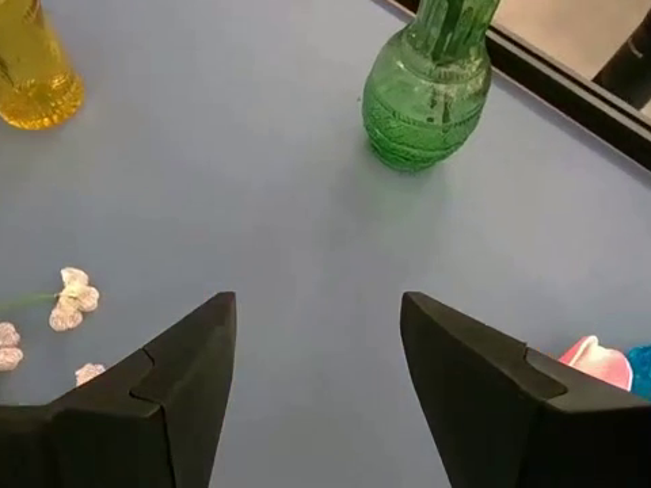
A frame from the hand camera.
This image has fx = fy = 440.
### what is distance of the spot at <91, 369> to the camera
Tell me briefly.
The camera is separated from the spot at <91, 369> by 22.7 centimetres.

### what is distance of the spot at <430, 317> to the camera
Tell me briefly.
The camera is separated from the spot at <430, 317> by 9.1 centimetres.

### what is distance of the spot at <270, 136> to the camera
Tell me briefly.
The camera is separated from the spot at <270, 136> by 31.5 centimetres.

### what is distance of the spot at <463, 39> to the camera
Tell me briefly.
The camera is separated from the spot at <463, 39> by 22.8 centimetres.

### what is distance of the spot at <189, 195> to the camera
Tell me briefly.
The camera is separated from the spot at <189, 195> by 28.7 centimetres.

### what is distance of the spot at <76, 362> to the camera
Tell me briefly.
The camera is separated from the spot at <76, 362> by 23.3 centimetres.

